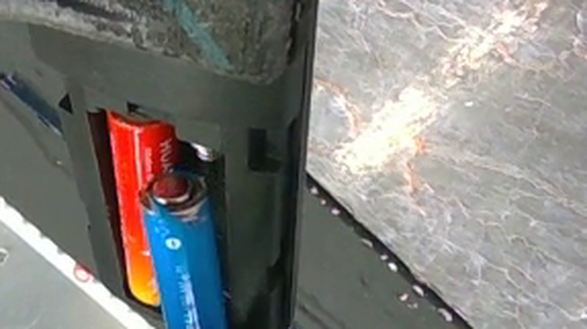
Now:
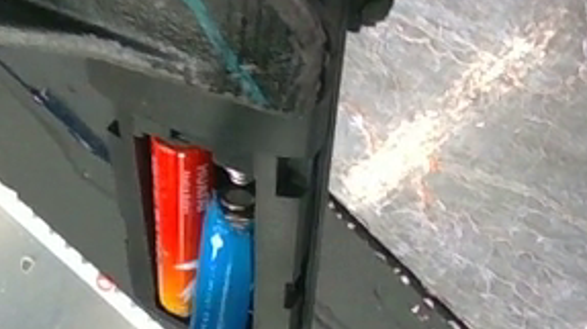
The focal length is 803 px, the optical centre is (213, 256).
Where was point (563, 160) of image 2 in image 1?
[557, 140]
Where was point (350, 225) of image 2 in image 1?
[335, 212]
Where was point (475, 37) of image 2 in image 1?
[462, 11]
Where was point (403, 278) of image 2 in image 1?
[391, 265]
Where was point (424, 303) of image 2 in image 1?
[413, 290]
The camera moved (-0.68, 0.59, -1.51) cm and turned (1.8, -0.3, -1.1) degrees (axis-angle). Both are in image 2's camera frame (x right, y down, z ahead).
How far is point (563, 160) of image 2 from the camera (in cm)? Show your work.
Same point in image 1: (557, 140)
Lens distortion: small
Without the rotation = (557, 140) rotated by (-1.8, 0.3, 1.1) degrees = (563, 172)
Shift in y = 172 - 160 = 12 px
Pixels from centre = 172 - 256 = -84 px
Depth = (focal length · move down - pixels from centre · move ahead) / shift = (803 · 0.59 - (-84) · (-1.51)) / 12 = (473.77 - 126.84) / 12 = 346.93 / 12 = 28.9 cm
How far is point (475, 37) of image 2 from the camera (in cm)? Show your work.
Same point in image 1: (462, 11)
Lens distortion: small
Without the rotation = (462, 11) rotated by (-1.8, 0.3, 1.1) degrees = (469, 43)
Shift in x = 469 - 475 = -6 px, too small to triangulate
Estimated depth ≈ 27.0 cm
